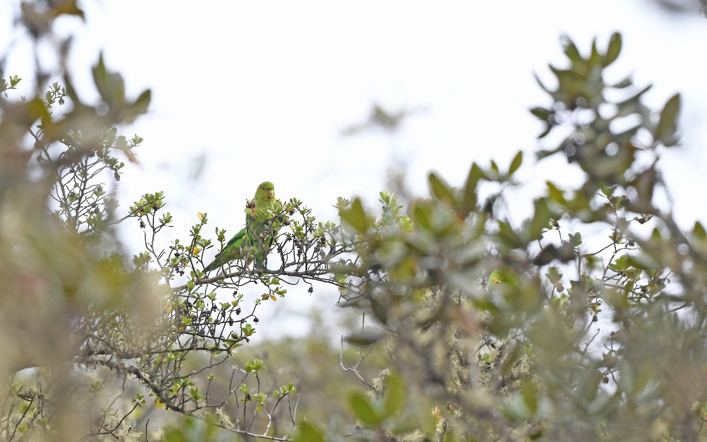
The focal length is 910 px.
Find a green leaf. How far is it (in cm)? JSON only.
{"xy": [668, 121], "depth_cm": 80.0}
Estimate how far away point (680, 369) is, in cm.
74.0
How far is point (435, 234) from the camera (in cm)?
74.4
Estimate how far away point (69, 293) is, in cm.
70.7
